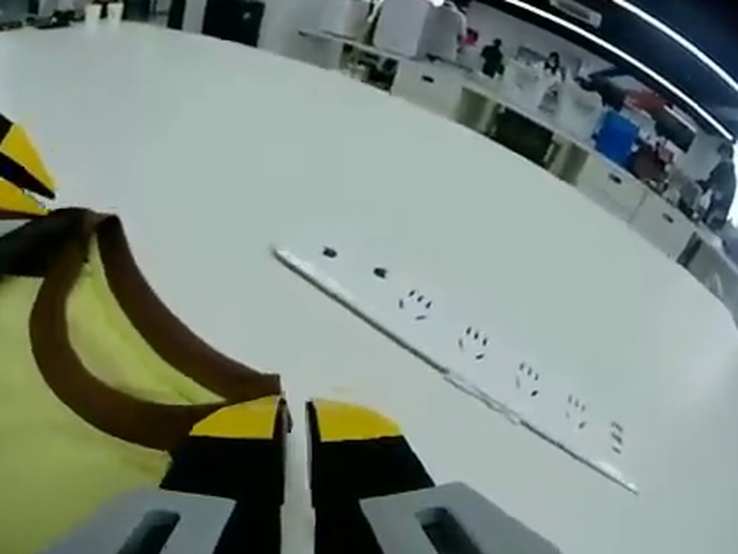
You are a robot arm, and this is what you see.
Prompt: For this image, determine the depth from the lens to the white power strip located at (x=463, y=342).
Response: 0.214 metres.

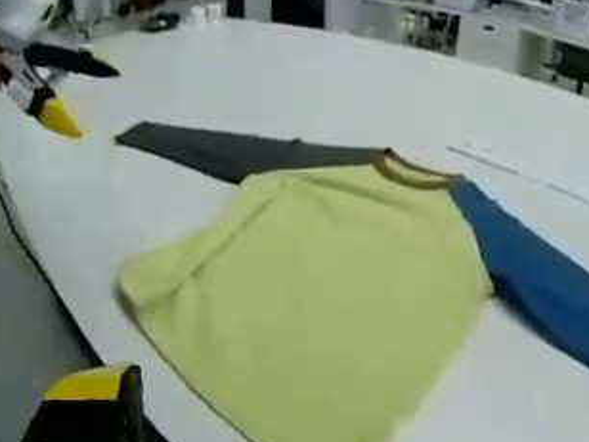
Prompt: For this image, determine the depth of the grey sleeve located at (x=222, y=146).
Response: 0.640 metres.

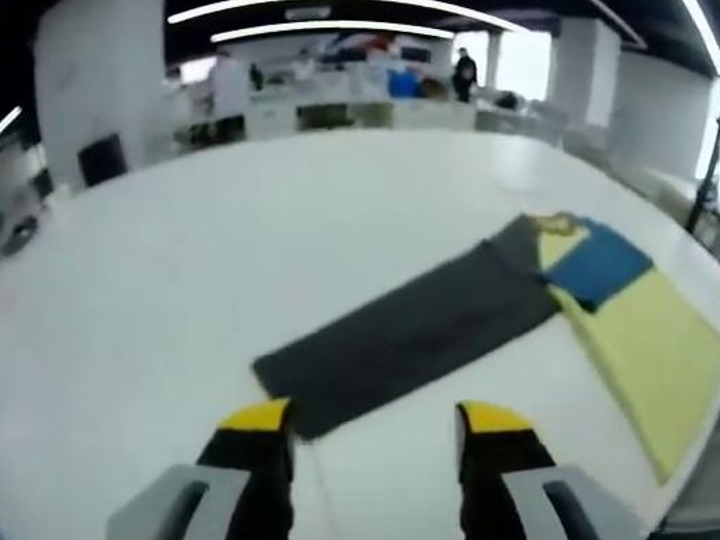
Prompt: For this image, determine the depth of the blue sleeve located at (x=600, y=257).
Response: 0.359 metres.

